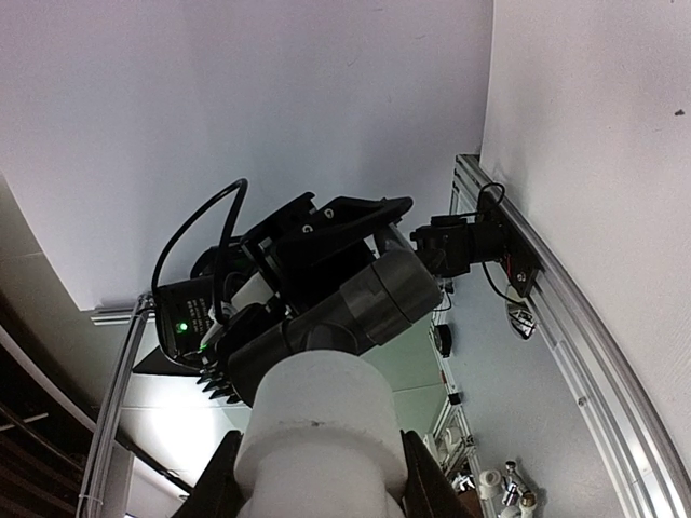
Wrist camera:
<question>Can you tell how far the white fitting near [319, 432] is from the camera?</question>
<answer>0.073 metres.</answer>
<question>which of the surface at [523, 334] and the surface at [225, 173] does the camera see from farther away</question>
<answer>The surface at [225, 173].</answer>
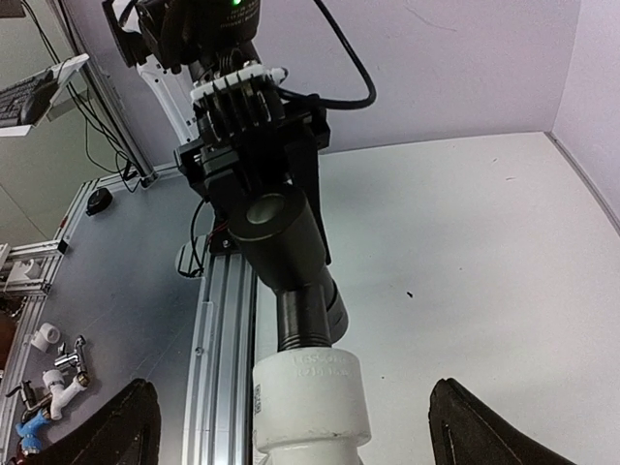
<question>Can you tell how far the surface at [82, 375] is from the camera?</question>
<answer>0.440 metres.</answer>
<question>which of the surface at [433, 328] and the surface at [368, 113] does the camera see from farther away</question>
<answer>The surface at [368, 113].</answer>
